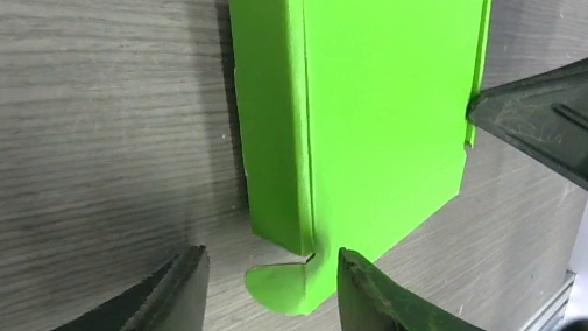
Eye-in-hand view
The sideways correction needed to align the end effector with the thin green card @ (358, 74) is 2.8 cm to the right.
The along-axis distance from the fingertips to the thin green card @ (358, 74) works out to 4.0 cm.
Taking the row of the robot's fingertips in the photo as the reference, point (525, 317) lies below it.
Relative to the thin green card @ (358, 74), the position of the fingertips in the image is lower.
